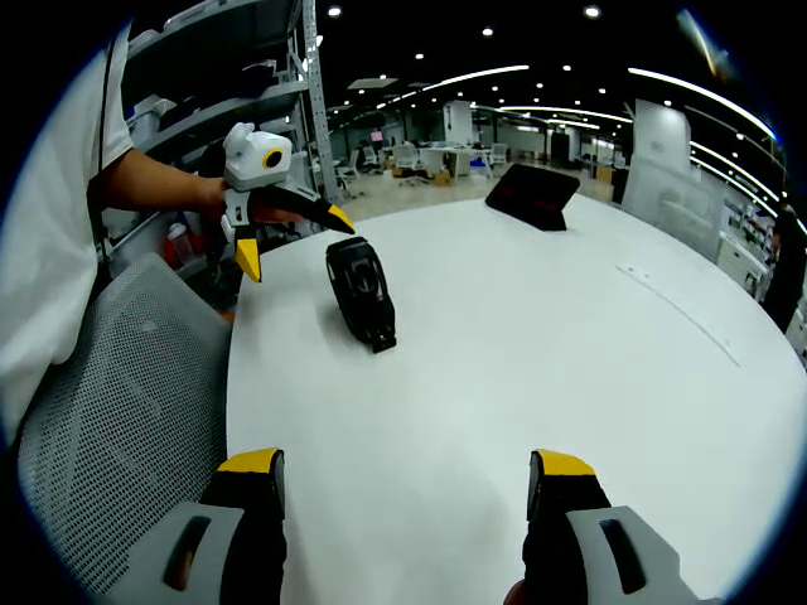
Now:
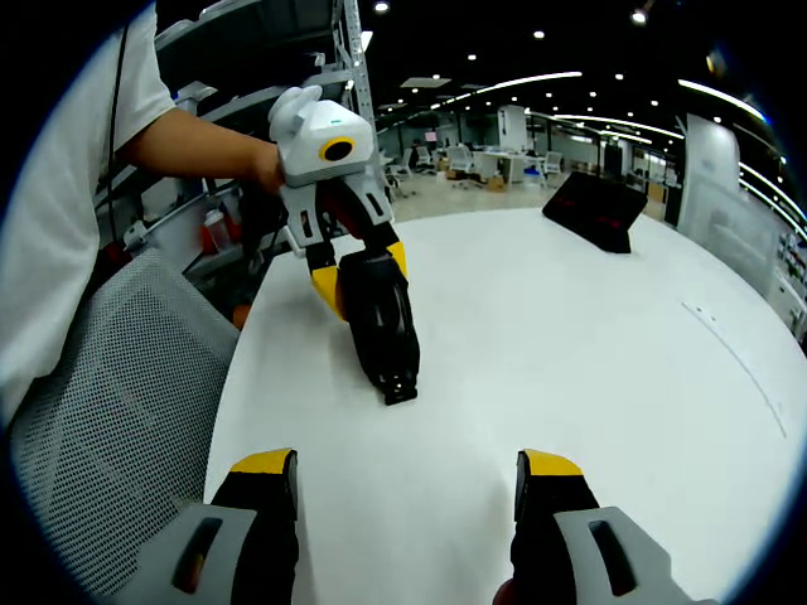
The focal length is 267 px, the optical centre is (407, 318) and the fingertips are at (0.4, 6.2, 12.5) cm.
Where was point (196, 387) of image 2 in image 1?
[197, 377]
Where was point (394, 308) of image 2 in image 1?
[374, 278]
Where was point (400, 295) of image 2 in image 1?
[377, 269]
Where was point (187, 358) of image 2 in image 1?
[187, 351]
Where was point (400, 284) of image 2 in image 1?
[376, 261]
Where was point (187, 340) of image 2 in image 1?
[186, 335]
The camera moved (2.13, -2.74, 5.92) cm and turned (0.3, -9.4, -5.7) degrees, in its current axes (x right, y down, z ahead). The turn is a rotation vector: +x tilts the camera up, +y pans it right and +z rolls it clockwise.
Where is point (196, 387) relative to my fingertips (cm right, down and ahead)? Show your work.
In image 1: (197, 377)
Lens distortion: too large to triangulate
Depth by eye ≈ 20.8 cm
Right of the camera ≈ -22.0 cm
Down from the camera ≈ 7.2 cm
Offset = (right, down, depth) − fingertips = (-22.0, 7.2, 20.8) − (0.4, 6.2, 12.5) = (-22.4, 1.0, 8.3) cm
Would closing now pinch that exact spot? no
